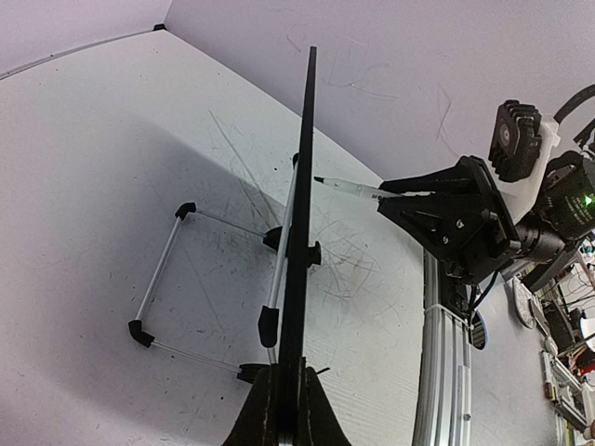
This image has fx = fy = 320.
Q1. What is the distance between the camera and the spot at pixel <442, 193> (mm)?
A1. around 231 millimeters

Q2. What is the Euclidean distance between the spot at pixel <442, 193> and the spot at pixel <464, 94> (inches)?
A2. around 16.5 inches

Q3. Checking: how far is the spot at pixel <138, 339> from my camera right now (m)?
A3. around 0.224 meters

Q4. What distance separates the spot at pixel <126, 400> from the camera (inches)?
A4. around 7.6 inches

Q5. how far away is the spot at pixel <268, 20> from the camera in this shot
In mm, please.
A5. around 549 millimeters

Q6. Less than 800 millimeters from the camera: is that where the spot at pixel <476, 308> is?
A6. yes

